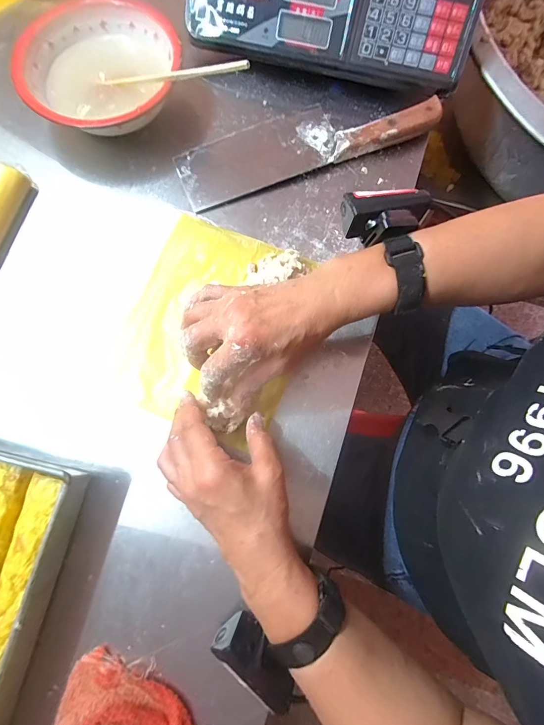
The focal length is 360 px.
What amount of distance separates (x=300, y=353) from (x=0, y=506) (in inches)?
10.97

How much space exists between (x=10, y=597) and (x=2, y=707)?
0.070 metres

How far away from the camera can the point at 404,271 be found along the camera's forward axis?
269mm

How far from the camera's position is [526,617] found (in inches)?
6.41

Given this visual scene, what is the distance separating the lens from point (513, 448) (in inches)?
8.15

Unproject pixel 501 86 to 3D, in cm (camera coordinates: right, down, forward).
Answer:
(26.6, -31.8, 40.0)

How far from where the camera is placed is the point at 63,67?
0.414 metres

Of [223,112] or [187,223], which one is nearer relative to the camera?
[187,223]

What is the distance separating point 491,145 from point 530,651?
23.63 inches

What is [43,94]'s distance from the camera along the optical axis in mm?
399

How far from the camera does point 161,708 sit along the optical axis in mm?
286

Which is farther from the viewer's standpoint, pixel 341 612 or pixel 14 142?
pixel 14 142

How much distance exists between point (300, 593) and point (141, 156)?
0.465 metres

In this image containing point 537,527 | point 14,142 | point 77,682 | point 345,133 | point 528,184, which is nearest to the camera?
point 537,527

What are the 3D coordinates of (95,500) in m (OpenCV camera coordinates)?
(-0.156, 0.123, 0.325)

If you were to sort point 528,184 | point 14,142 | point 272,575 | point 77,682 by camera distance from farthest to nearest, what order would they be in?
point 528,184
point 14,142
point 77,682
point 272,575

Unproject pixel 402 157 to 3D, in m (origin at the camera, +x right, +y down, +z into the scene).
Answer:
(0.155, -0.241, 0.413)

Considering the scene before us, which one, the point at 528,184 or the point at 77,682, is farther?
the point at 528,184

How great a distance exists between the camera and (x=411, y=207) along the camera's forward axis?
287mm

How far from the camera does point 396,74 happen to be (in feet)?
1.310

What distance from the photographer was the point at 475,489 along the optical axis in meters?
0.211

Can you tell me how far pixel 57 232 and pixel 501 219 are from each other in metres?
0.476

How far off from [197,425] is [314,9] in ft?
1.519
